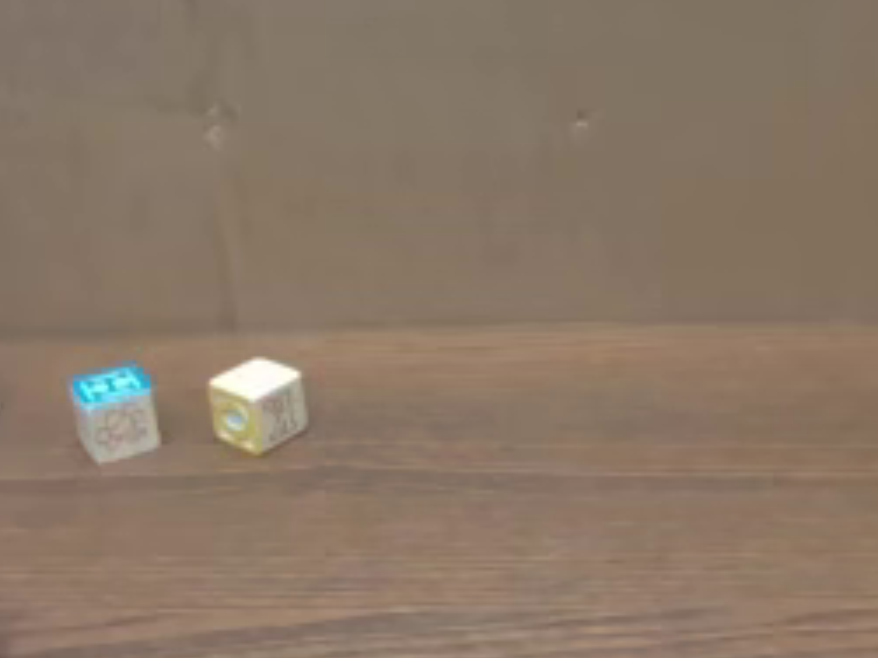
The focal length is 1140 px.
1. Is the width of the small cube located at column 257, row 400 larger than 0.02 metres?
Yep.
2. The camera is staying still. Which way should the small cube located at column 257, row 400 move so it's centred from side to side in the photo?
Right.
